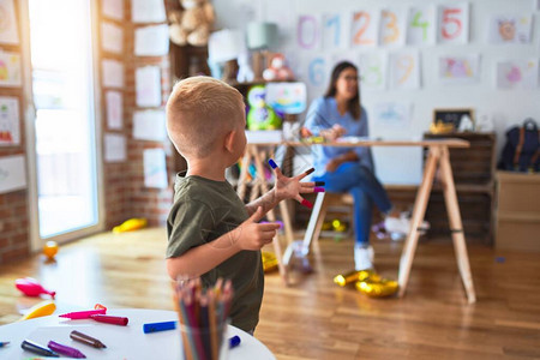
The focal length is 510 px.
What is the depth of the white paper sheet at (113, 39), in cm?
387.3
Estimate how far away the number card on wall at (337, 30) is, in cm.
391.4
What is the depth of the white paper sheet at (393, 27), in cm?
378.9
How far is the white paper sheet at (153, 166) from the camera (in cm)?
402.0
